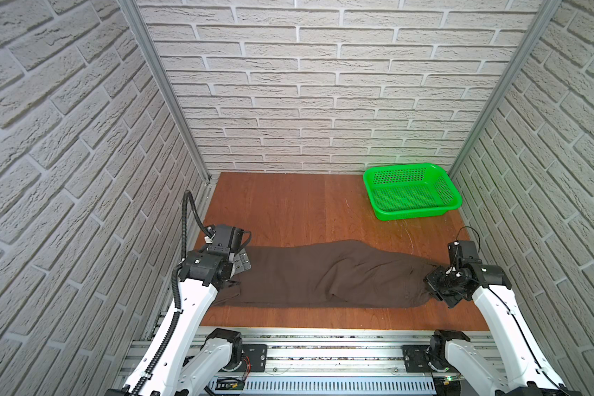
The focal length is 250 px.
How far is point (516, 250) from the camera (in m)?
0.861
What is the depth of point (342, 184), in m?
1.237
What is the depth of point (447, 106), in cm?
101.4
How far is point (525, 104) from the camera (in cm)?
83.6
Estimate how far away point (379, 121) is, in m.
1.062
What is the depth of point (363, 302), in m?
0.850
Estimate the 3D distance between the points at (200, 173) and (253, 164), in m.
0.258
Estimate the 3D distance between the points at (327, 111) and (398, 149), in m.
0.386
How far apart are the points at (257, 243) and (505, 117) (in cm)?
104.2
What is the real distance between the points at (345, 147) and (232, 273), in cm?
78.7
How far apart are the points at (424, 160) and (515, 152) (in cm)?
38.4
